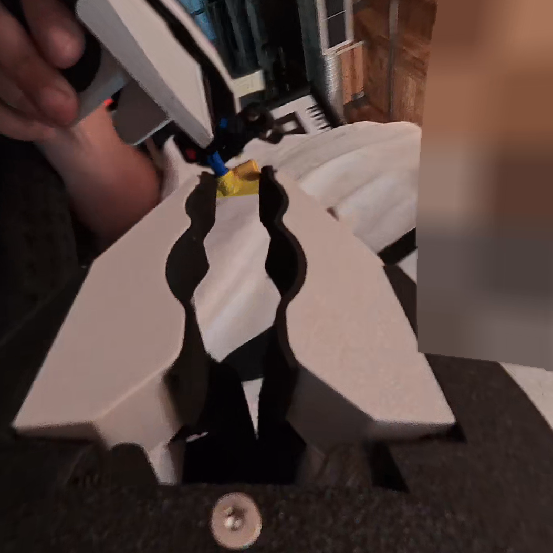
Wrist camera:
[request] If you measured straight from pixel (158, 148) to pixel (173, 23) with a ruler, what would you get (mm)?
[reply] 277 millimetres
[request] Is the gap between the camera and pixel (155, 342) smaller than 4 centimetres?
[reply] Nope
